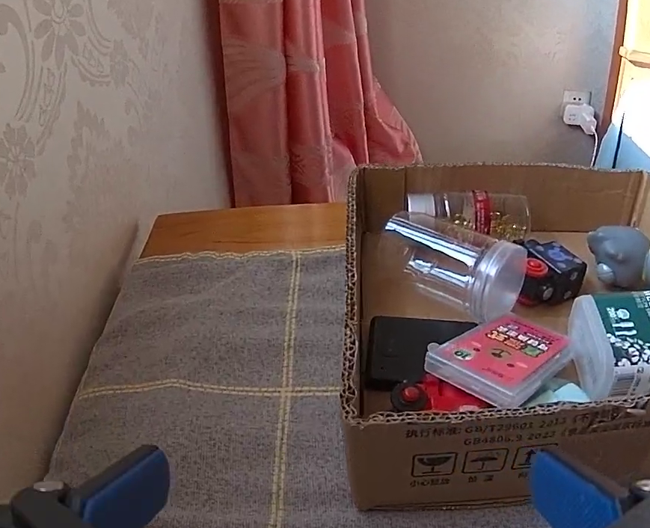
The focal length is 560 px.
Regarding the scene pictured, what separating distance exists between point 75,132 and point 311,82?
55.2 centimetres

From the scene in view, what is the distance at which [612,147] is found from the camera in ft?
4.21

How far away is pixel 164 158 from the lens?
0.61 m

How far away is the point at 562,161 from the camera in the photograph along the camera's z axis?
1.55 metres

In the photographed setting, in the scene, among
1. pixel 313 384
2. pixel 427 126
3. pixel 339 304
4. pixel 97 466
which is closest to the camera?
pixel 97 466

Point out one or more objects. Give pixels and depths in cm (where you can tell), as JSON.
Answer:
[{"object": "wooden nightstand", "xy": [238, 229], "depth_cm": 49.4}, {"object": "clear jar", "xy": [455, 262]}, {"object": "grey elephant toy", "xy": [634, 259], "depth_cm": 34.9}, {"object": "grey cloth", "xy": [223, 371], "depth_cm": 34.8}, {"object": "cardboard box", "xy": [574, 453]}, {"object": "green-label swab tub", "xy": [645, 341], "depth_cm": 27.1}]

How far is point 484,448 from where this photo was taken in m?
0.23

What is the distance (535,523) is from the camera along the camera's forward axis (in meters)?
0.25

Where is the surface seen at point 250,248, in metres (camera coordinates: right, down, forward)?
(-0.063, -0.013, 0.470)

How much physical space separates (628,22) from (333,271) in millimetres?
1183

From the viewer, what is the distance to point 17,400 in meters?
0.29

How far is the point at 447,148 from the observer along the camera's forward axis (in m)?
1.53

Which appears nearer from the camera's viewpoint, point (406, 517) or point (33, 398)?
point (406, 517)

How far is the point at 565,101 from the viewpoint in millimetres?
1449

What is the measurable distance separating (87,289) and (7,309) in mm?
115

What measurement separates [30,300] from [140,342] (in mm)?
88

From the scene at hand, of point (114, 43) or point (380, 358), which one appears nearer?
point (380, 358)

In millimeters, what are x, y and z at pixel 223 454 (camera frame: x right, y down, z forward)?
(-58, 105, 296)
